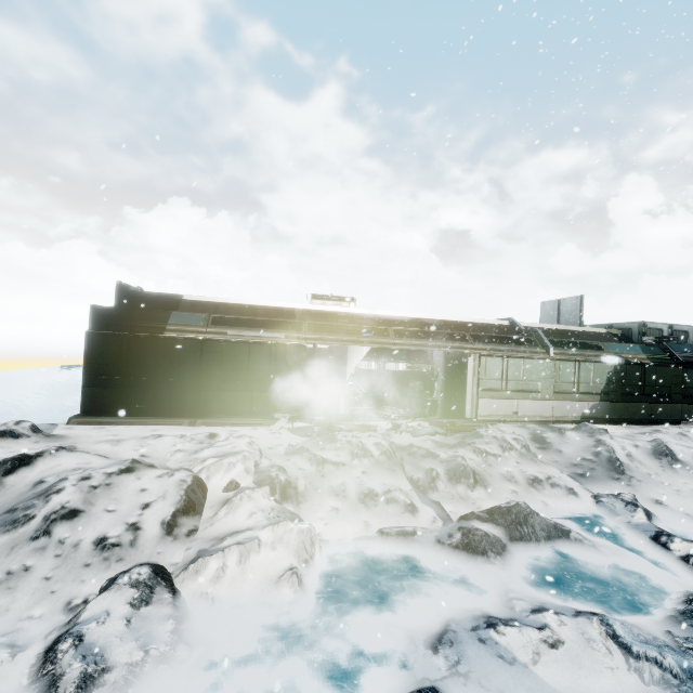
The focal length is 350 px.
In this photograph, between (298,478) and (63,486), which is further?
(298,478)

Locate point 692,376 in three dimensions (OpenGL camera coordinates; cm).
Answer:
(1666, -143, -1669)

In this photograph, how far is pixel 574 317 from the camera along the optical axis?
2272 centimetres

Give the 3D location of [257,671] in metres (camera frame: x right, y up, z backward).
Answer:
(-1.09, -3.96, -4.21)

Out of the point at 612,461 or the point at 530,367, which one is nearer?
the point at 612,461

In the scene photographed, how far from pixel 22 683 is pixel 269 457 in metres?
5.44

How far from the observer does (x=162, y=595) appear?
4902mm

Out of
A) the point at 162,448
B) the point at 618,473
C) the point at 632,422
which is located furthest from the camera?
the point at 632,422

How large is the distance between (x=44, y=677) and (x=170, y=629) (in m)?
1.22

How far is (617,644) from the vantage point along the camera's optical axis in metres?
4.52

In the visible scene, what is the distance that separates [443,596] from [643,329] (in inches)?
785

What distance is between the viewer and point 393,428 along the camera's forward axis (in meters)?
12.7

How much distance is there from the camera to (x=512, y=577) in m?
6.00

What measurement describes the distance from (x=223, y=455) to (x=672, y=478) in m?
12.9

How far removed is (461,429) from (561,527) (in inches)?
200

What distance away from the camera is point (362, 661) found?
4383mm

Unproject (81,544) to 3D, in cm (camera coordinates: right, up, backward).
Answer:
(-420, -313, -549)

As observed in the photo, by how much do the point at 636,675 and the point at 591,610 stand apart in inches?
53.5

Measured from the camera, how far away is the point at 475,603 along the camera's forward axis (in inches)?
212

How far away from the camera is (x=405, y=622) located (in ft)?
16.3

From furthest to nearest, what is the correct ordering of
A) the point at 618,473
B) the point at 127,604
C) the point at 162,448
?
the point at 618,473
the point at 162,448
the point at 127,604

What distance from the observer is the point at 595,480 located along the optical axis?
1022 centimetres
